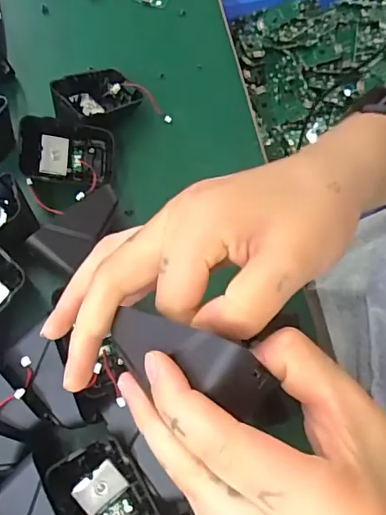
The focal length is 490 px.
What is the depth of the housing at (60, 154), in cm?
36.1
